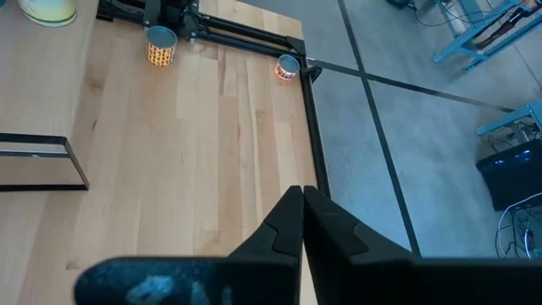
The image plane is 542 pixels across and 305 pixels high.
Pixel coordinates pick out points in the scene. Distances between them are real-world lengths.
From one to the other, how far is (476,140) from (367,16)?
66.55 inches

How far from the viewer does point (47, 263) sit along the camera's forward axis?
0.408 m

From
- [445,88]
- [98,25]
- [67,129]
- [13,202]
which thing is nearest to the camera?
[67,129]

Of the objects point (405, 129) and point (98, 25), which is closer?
point (98, 25)

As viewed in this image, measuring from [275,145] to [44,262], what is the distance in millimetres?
472

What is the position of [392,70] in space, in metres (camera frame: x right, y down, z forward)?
(1.170, -0.762, 2.653)

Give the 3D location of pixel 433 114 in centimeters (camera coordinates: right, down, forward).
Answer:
(154.4, -33.1, 261.4)

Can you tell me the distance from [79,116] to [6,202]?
7.05 inches

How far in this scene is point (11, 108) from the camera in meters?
0.344

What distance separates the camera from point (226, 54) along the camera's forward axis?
28.76 inches

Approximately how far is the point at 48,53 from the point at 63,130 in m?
0.128

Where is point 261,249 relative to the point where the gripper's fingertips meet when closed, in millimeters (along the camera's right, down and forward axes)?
(-13, 3, -51)

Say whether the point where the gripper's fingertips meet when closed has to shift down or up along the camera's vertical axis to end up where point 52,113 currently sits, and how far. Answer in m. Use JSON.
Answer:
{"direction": "up", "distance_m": 0.066}

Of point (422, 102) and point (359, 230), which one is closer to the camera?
point (359, 230)

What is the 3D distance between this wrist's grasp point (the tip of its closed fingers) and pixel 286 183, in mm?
530

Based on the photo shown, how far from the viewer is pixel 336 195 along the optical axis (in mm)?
1740

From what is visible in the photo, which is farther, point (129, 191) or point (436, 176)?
point (436, 176)

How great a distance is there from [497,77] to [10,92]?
183.81 inches

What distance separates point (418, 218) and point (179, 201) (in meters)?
1.925

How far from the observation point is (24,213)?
1.387 feet

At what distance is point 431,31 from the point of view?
11.107 feet

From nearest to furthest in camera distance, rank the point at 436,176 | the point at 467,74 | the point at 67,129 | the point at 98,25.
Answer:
the point at 67,129, the point at 98,25, the point at 436,176, the point at 467,74

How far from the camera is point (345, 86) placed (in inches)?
88.56

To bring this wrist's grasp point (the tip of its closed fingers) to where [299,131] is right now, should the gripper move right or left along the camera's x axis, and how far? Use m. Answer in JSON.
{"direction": "right", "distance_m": 0.061}

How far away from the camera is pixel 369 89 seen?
2.376m

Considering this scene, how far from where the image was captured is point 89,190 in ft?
1.544

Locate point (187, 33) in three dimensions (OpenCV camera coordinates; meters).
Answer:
(-0.210, -0.288, 0.681)
